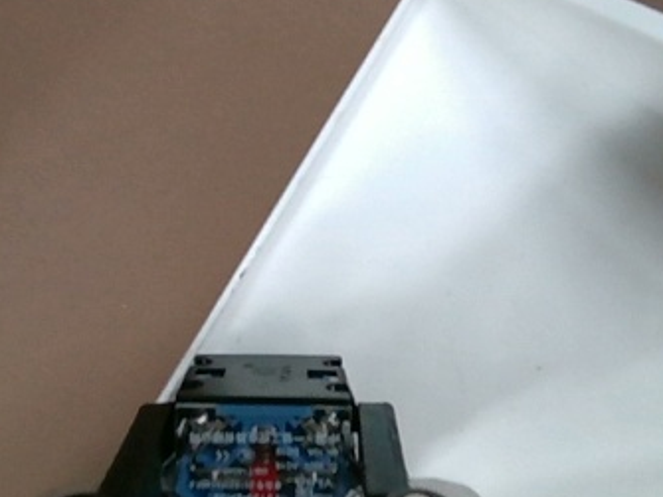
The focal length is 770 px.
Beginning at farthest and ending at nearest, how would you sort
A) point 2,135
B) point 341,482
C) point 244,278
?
point 2,135, point 244,278, point 341,482

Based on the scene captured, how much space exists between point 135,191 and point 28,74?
3.03 inches

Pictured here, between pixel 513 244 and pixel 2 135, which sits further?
pixel 2 135

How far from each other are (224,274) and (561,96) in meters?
0.232

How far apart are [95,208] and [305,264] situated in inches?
8.50

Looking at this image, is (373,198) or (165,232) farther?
(165,232)

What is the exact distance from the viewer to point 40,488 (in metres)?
0.404

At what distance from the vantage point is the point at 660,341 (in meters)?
0.219

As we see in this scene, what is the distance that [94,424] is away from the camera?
0.399 metres

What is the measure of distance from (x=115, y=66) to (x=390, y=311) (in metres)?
0.229

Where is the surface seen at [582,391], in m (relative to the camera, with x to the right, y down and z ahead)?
(0.069, 0.039, 0.217)

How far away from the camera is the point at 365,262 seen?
0.199 meters

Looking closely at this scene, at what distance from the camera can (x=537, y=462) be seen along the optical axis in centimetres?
20.9

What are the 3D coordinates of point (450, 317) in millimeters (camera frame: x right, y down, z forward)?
(31, 18, 208)

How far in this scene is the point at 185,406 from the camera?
152 mm

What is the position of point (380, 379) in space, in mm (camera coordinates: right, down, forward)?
(12, 32, 198)

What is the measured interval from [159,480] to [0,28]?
0.292m

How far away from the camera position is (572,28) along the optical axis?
17.7 centimetres

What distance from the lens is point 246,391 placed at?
0.155m

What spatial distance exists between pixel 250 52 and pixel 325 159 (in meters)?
0.165

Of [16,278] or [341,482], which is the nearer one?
[341,482]

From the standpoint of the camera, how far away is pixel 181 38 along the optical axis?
14.31 inches

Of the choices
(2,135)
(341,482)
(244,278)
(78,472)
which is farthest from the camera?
(78,472)
